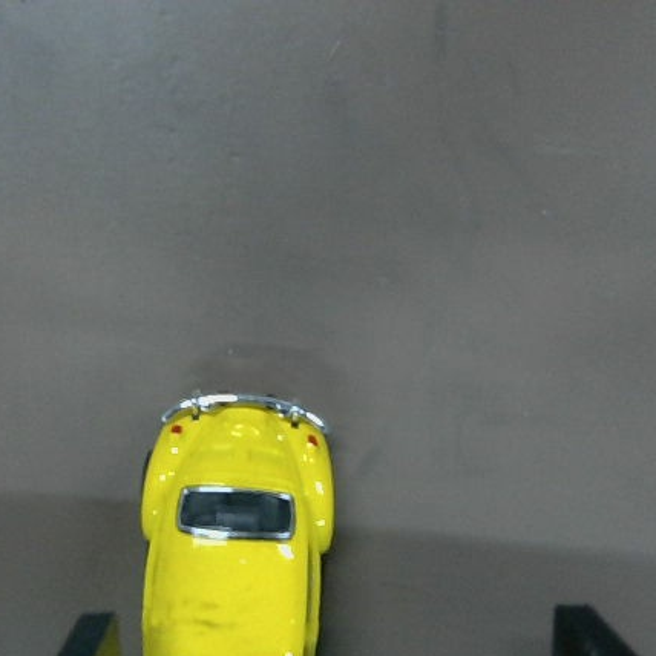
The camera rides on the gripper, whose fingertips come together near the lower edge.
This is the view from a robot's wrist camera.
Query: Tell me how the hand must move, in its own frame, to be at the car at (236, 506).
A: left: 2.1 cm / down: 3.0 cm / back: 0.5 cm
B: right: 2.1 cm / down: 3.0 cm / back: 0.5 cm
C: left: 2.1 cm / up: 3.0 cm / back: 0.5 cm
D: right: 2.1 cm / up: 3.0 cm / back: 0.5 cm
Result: C: left: 2.1 cm / up: 3.0 cm / back: 0.5 cm
